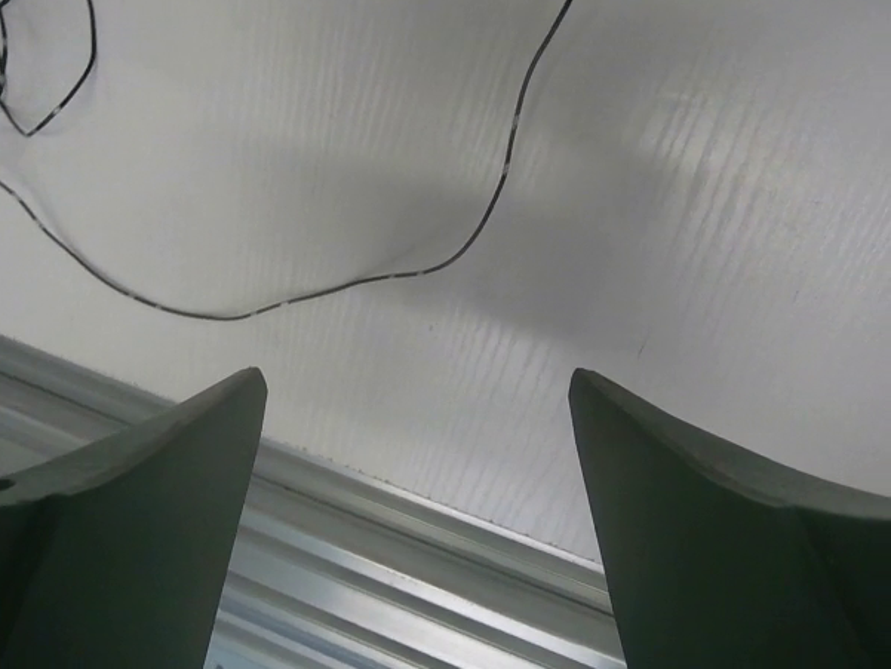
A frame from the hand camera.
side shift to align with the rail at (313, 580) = 1.8 inches to the left
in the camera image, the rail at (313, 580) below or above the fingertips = below
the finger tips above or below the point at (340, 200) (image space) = below
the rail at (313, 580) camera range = 10.3 inches
